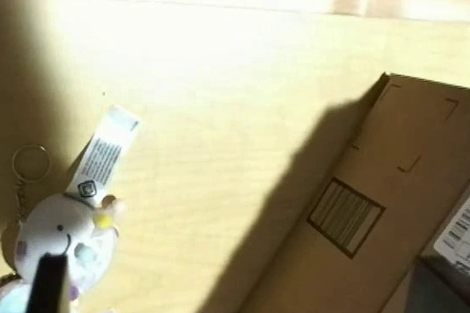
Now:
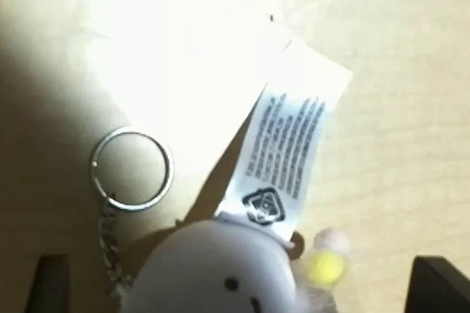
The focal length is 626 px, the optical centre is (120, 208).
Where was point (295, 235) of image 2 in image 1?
[107, 197]
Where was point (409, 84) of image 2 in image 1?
[173, 127]
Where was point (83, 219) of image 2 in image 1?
[7, 185]
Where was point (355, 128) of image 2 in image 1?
[144, 147]
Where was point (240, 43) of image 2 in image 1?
[87, 105]
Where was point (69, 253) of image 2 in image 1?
[0, 200]
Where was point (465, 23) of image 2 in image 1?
[204, 98]
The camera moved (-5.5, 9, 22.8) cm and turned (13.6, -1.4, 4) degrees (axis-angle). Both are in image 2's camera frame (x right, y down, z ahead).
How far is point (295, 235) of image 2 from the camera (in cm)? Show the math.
Same point in image 1: (107, 197)
Lens distortion: small
With the camera's turn undone = (107, 197) rotated by (-13.6, 1.4, -4) degrees = (127, 348)
Parallax in x = 127 - 295 = -168 px
Pixels from centre = 127 - 120 = 7 px
Depth = (focal length * move right - pixels from centre * move ahead) / parallax = (626 * (-5.5) - 7 * 22.8) / (-168) = (-3443 - 159.6) / (-168) = -3602.6 / (-168) = 21.4 cm
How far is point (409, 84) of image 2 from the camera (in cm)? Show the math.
Same point in image 1: (173, 127)
Lens distortion: small
With the camera's turn undone = (173, 127) rotated by (-13.6, 1.4, -4) degrees = (188, 272)
Parallax in x = 188 - 409 = -221 px
Pixels from centre = 188 - 120 = 68 px
Depth = (focal length * move right - pixels from centre * move ahead) / parallax = (626 * (-5.5) - 68 * 22.8) / (-221) = (-3443 - 1550.4) / (-221) = -4993.4 / (-221) = 22.6 cm
